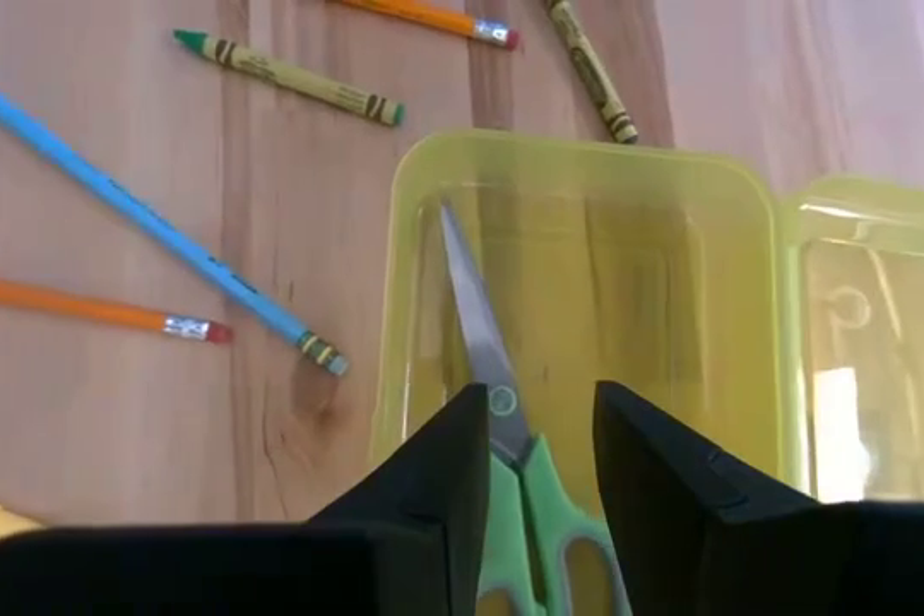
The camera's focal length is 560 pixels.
Forward gap along the approach axis between gripper tips and the green-handled scissors? No need to be exact.
Answer:
The axial distance from the jaws to the green-handled scissors is 7 cm.
Which way should the end effector shift to line up with the green crayon at column 219, row 50, left or right?
Answer:
The side of the gripper that the green crayon at column 219, row 50 is on is the left.
Vertical misalignment, gripper frame, to the green crayon at column 219, row 50: how much and which way? No need to be exact.
Answer:
The gripper's vertical error to the green crayon at column 219, row 50, expressed in its own frame, is 8 cm up.
From the camera's perspective on the wrist, up or down to point at the green-handled scissors?
Answer:
In the camera picture, the vertical way to aim at the green-handled scissors is down.
What's the along-axis gap between the gripper tips and the green crayon at column 219, row 50? No need to be exact.
Answer:
Projected onto the approach axis, the distance from the fingertips to the green crayon at column 219, row 50 comes to 14 cm.
